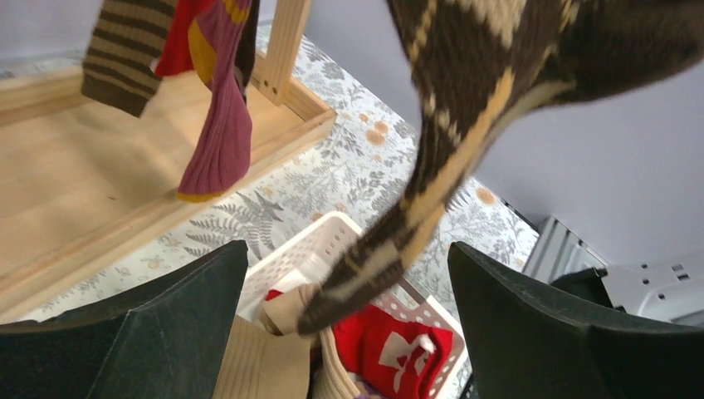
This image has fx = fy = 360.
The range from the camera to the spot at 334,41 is 833 millimetres.
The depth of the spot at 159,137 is 480 millimetres.
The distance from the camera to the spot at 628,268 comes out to 386 millimetres.
